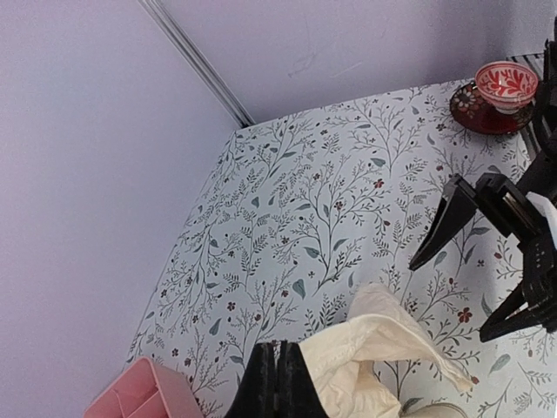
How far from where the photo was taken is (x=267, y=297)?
44.3 cm

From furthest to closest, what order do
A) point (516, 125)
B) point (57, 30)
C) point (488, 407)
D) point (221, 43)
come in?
1. point (221, 43)
2. point (57, 30)
3. point (516, 125)
4. point (488, 407)

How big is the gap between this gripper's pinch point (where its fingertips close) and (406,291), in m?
0.30

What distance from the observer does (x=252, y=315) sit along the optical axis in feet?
1.43

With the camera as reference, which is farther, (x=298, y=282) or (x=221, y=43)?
(x=221, y=43)

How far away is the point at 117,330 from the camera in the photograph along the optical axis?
51.2 cm

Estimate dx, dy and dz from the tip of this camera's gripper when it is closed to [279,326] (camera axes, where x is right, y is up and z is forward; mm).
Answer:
(5, -121, 308)

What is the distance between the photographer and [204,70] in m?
0.74

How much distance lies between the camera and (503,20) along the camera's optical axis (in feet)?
1.33

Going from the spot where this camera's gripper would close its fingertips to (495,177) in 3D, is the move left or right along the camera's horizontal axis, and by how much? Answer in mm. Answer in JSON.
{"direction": "right", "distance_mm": 156}

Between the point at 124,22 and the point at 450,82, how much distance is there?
29.40 inches

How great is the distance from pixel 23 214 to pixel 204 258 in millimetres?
360

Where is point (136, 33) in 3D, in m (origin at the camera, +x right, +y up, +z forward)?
(-0.338, 0.415, 0.581)

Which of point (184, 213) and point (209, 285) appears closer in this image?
point (209, 285)

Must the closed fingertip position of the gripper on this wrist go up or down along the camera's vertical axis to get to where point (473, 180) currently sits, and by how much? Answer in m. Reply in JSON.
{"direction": "up", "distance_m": 0.088}

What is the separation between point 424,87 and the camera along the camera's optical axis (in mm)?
541

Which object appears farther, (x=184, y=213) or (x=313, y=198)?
(x=184, y=213)

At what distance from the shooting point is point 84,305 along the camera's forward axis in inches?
18.26

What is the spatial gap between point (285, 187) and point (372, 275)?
0.26 metres

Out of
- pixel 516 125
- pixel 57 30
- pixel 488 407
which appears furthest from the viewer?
pixel 57 30

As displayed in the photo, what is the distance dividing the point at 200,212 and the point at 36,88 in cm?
45.3

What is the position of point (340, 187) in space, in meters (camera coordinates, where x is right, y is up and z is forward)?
(0.111, 0.030, 0.501)

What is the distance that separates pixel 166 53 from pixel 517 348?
0.89 m

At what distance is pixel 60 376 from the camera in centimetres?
38.9

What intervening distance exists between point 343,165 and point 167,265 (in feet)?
1.41

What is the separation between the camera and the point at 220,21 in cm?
62.5

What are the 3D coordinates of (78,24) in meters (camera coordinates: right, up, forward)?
(-0.422, 0.386, 0.457)
